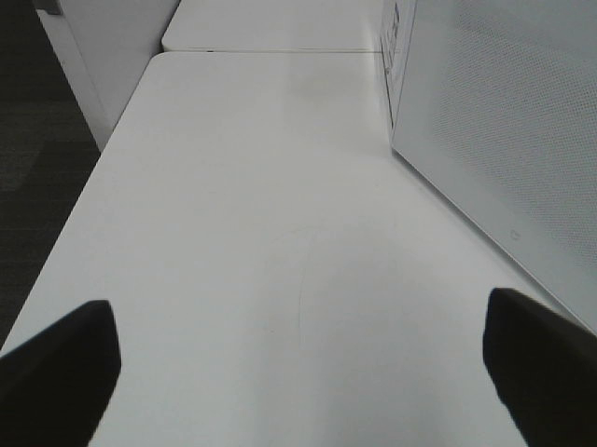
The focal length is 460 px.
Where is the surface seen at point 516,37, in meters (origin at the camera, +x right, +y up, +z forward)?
(0.157, 0.119, 0.333)

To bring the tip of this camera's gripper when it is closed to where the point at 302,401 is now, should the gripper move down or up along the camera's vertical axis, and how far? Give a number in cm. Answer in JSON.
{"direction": "down", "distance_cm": 11.9}

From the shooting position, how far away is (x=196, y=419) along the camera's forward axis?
1.132 feet

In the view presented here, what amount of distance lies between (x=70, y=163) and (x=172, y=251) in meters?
1.297

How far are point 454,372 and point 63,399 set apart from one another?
0.331 metres

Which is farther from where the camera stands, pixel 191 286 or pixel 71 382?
pixel 191 286

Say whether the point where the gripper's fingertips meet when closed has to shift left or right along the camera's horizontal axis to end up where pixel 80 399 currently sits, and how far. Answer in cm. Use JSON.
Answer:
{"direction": "left", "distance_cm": 4.7}

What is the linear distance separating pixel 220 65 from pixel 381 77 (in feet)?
0.772

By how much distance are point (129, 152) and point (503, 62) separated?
1.364 feet

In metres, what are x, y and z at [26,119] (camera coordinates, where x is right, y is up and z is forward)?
(-1.012, 0.313, 1.741)

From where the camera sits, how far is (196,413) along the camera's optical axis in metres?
0.348

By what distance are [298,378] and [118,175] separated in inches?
12.43

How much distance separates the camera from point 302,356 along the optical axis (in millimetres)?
376

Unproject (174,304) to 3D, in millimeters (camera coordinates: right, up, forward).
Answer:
(-109, -90, 413)

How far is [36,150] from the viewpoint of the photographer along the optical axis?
161.9 cm

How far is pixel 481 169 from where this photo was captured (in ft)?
1.359

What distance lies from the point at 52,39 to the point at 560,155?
0.504 m

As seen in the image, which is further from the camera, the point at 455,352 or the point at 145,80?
the point at 145,80

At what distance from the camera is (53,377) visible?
9.2cm

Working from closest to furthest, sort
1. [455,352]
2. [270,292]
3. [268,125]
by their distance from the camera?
[455,352], [270,292], [268,125]

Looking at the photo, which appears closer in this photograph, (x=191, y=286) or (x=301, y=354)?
(x=301, y=354)

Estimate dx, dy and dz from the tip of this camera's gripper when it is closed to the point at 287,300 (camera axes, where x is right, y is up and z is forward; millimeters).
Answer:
(-8, -55, 291)

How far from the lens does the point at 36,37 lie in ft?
7.022

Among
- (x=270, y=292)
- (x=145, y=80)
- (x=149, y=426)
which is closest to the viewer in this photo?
(x=149, y=426)

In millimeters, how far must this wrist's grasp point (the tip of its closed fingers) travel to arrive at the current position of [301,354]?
272

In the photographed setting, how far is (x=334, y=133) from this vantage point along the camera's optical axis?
57.0 centimetres

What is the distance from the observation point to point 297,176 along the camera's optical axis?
521mm
